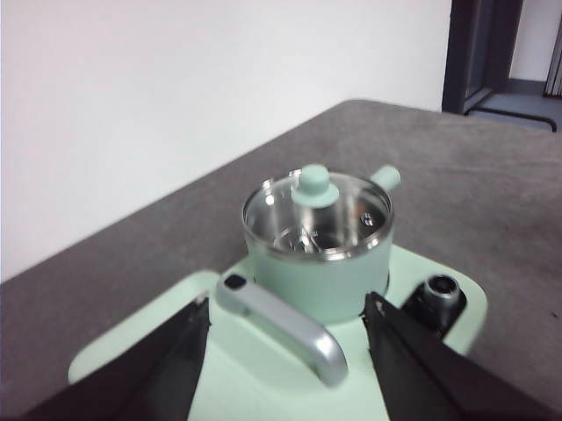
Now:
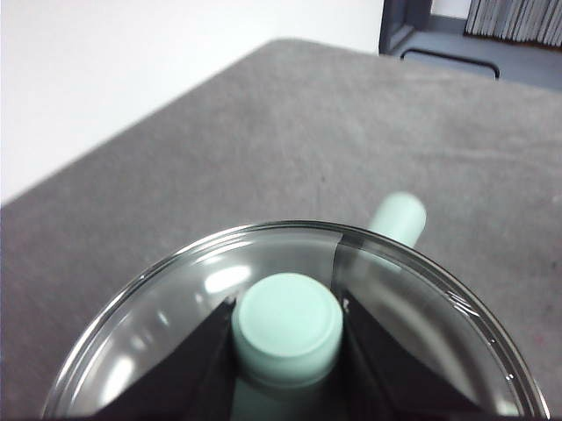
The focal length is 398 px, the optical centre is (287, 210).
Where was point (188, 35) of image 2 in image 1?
[287, 97]
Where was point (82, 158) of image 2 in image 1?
[220, 168]
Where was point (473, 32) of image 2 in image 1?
[553, 93]
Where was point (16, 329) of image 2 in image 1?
[192, 240]
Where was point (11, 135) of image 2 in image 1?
[189, 150]
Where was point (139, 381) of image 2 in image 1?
on the gripper
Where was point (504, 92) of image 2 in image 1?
[512, 132]
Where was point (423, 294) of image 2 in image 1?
[373, 183]
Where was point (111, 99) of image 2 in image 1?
[239, 134]
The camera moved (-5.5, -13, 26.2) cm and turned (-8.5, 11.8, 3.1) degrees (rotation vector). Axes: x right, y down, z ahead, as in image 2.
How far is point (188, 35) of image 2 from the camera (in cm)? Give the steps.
In image 1: (287, 97)
Lens distortion: small
Without the rotation = (287, 97) rotated by (8.5, -11.8, -3.1) degrees = (193, 29)
Disparity in y = 29 − 35 = -6 px, too small to triangulate
Depth by eye ≈ 59.3 cm
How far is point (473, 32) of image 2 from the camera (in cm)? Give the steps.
In image 1: (553, 93)
Lens distortion: small
Without the rotation = (553, 93) rotated by (8.5, -11.8, -3.1) degrees = (451, 30)
Disparity in x = 451 − 473 = -22 px
Pixels from centre = 451 − 287 = 164 px
Depth = (focal length × move right − pixels from centre × move ahead) ÷ disparity = (398 × (-5.5) − 164 × 26.2) ÷ (-22) = (-2189 − 4296.8) ÷ (-22) = -6485.8 ÷ (-22) = 294.8 cm
